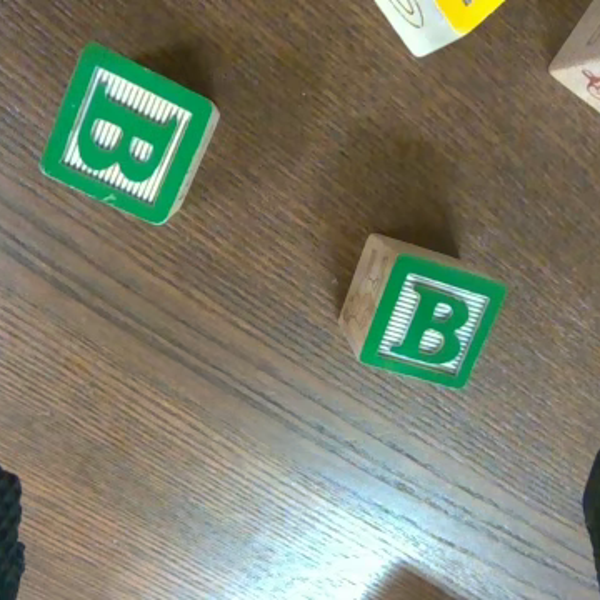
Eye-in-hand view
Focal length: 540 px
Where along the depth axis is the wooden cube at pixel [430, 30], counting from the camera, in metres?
0.130

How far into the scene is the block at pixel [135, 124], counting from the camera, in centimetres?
12.0

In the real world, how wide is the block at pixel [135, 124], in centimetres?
3.2

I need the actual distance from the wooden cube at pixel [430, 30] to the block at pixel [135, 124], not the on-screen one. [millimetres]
74

